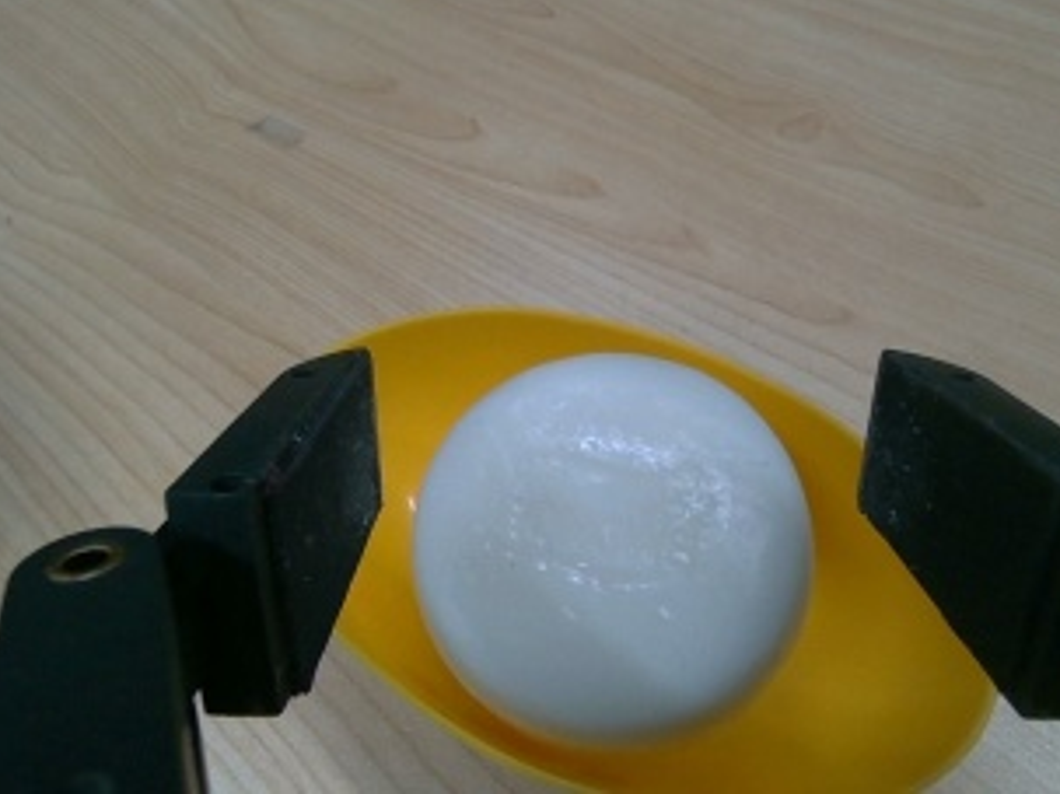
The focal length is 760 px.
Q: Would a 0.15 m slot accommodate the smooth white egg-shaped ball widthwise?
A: yep
